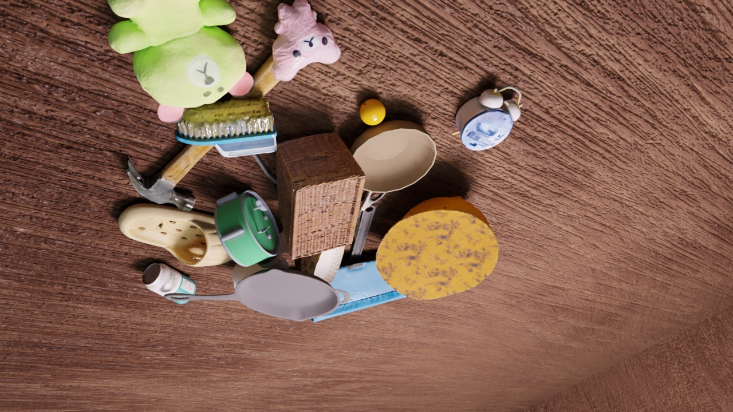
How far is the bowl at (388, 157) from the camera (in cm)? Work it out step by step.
Opposite edges: (360, 167), (433, 140)
Physical span: about 13.2 cm
Apparent span = sqrt((433 - 360)^2 + (167 - 140)^2) = 78 px
Focal length: about 530 px
Depth = focal length * physical span / apparent span = 530 * 13.2 / 78 = 89.7 cm
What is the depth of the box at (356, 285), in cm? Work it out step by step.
Opposite edges: (312, 320), (404, 295)
Physical span: about 21.4 cm
Apparent span = sqrt((404 - 312)^2 + (320 - 295)^2) = 95 px
Depth = focal length * physical span / apparent span = 530 * 21.4 / 95 = 119.4 cm
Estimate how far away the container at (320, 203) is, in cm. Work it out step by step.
Opposite edges: (319, 133), (319, 253)
Physical span: about 19.9 cm
Apparent span = 253 - 133 = 120 px
Depth = focal length * physical span / apparent span = 530 * 19.9 / 120 = 87.9 cm
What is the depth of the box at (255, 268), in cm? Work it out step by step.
Opposite edges: (233, 286), (285, 248)
Physical span: about 12.9 cm
Apparent span = sqrt((285 - 233)^2 + (286 - 248)^2) = 64 px
Depth = focal length * physical span / apparent span = 530 * 12.9 / 64 = 106.8 cm
